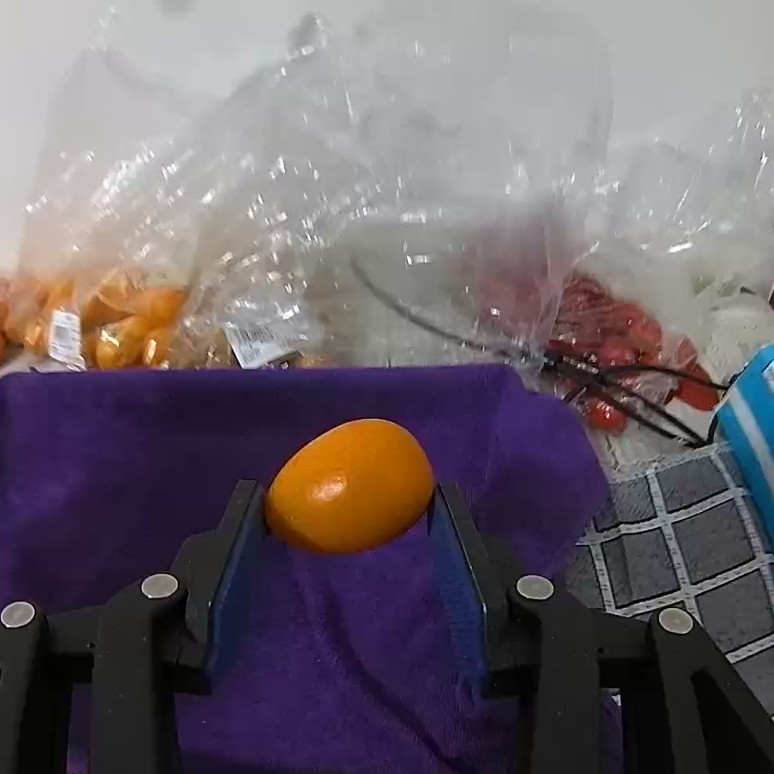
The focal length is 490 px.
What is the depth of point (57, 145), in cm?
25.0
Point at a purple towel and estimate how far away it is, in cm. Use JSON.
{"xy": [344, 730], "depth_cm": 14.7}
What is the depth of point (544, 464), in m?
0.19
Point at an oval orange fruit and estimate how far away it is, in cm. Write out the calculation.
Pixel: (353, 488)
Edges: (276, 534), (421, 448)
Apparent span = √((421 - 276)² + (534 - 448)²) = 169 px
Physical span ≈ 4.0 cm
Depth = focal length · physical span / apparent span = 490 · 4.0 / 169 = 11.6 cm
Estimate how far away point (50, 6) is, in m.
0.23
